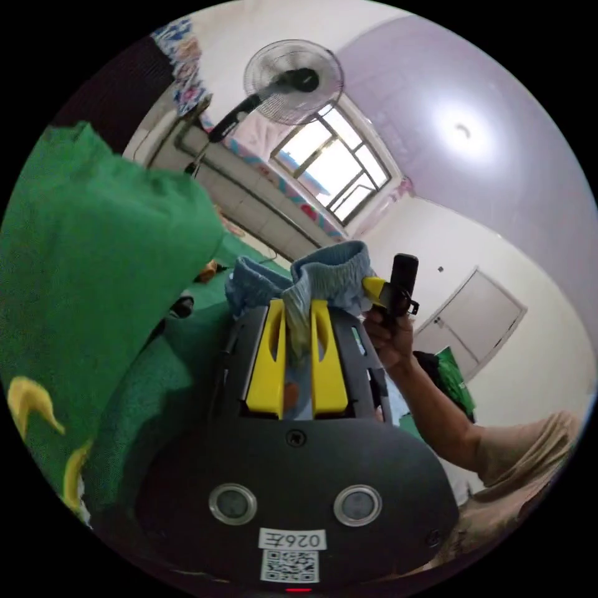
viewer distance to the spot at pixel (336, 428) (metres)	0.05
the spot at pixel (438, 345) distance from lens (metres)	2.32
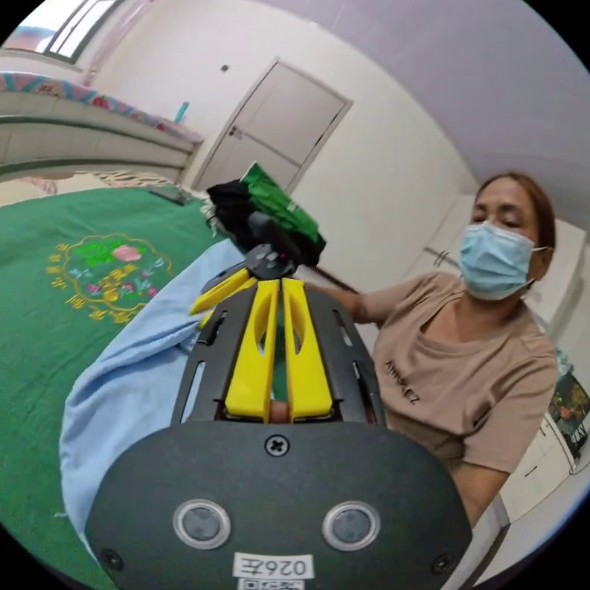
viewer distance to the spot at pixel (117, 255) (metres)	0.36
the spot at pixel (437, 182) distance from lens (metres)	2.63
